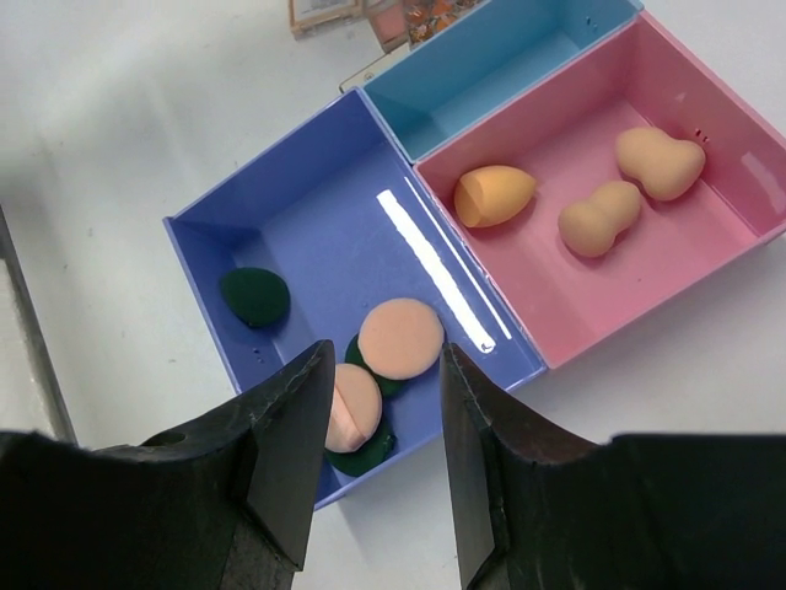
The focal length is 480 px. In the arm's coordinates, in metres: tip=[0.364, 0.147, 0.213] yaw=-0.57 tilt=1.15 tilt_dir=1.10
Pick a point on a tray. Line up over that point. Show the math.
Tray: pixel (516, 62)
Where the gripper would land: (460, 391)
Gap right in the image ≈ 0.052 m
Gap up in the image ≈ 0.251 m
Image right, in the arm's axes = (cos(yaw), sin(yaw)) = (cos(-0.57), sin(-0.57)) = (0.842, -0.540)
Image up, in the arm's axes = (-sin(yaw), cos(yaw)) = (0.540, 0.842)
Move = gap right · image right + gap up · image up = 0.052 · (0.842, -0.540) + 0.251 · (0.540, 0.842) = (0.179, 0.183) m
New position = tip + move = (0.364, 0.147) + (0.179, 0.183) = (0.543, 0.330) m
Distance to move = √(0.179² + 0.183²) = 0.256 m
Already lined up (within 0.02 m)? 0.256 ≥ 0.02, so no
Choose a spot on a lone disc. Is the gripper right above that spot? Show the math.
Lone disc: pixel (256, 296)
Where the gripper would land: (460, 391)
Gap right in the image ≈ -0.148 m
Gap up in the image ≈ 0.069 m
Image right, in the arm's axes = (cos(yaw), sin(yaw)) = (cos(-0.57), sin(-0.57)) = (0.842, -0.540)
Image up, in the arm's axes = (-sin(yaw), cos(yaw)) = (0.540, 0.842)
Move = gap right · image right + gap up · image up = -0.148 · (0.842, -0.540) + 0.069 · (0.540, 0.842) = (-0.087, 0.138) m
New position = tip + move = (0.364, 0.147) + (-0.087, 0.138) = (0.277, 0.285) m
Distance to move = √((-0.087)² + 0.138²) = 0.163 m
Lined up (within 0.02 m)? 0.163 ≥ 0.02, so no
